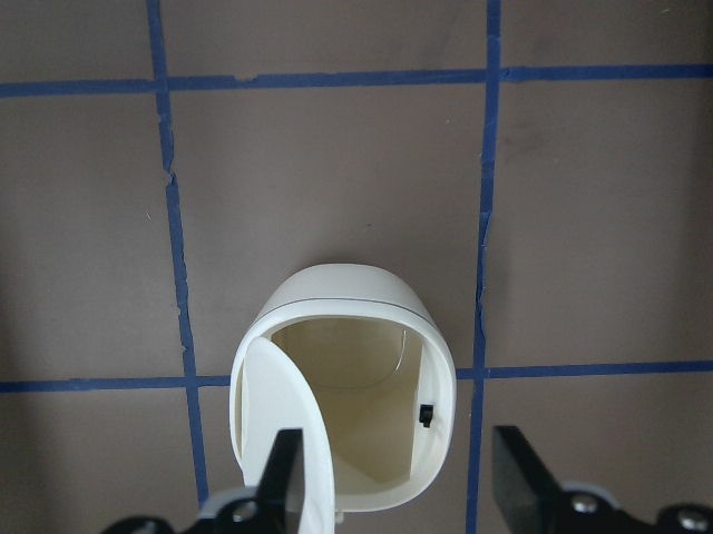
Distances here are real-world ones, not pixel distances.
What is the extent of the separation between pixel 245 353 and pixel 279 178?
0.163 meters

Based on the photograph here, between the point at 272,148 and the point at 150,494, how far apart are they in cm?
32.8

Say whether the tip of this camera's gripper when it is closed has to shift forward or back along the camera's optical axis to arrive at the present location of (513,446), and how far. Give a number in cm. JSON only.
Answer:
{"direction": "back", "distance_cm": 2.1}

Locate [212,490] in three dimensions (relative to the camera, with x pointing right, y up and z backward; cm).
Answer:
(-13.6, -20.4, -46.3)

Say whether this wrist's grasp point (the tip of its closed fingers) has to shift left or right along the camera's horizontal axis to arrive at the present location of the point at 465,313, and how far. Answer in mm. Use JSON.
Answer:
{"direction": "right", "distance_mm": 74}

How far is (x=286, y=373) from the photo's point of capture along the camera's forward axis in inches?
10.35

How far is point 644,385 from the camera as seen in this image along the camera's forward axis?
446mm

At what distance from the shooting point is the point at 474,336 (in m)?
0.432

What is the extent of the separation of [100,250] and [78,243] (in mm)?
18

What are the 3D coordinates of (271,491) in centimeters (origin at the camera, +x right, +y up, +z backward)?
(-2.1, -5.2, -11.8)

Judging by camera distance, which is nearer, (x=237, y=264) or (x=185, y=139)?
(x=185, y=139)

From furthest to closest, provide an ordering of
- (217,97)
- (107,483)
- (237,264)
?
(107,483) > (237,264) > (217,97)

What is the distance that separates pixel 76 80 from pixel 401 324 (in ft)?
0.982

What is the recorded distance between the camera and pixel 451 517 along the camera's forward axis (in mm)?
473

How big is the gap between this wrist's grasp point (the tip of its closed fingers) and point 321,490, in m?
0.078

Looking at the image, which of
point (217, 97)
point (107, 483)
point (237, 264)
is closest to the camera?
point (217, 97)

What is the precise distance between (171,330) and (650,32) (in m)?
0.435

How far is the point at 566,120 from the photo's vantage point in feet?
1.278

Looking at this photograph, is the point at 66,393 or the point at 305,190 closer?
the point at 305,190

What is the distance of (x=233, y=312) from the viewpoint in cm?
42.2

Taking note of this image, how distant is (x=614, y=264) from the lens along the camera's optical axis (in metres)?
0.418

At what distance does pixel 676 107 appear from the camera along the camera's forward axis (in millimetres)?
389

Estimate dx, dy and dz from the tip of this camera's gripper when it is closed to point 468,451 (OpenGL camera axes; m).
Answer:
(0.083, -0.107, -0.297)

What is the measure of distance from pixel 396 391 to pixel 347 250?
0.392 feet

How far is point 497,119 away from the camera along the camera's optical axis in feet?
1.275

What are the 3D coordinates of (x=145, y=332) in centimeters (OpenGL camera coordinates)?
(-18.0, -5.7, -42.4)

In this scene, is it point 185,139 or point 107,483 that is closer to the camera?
point 185,139
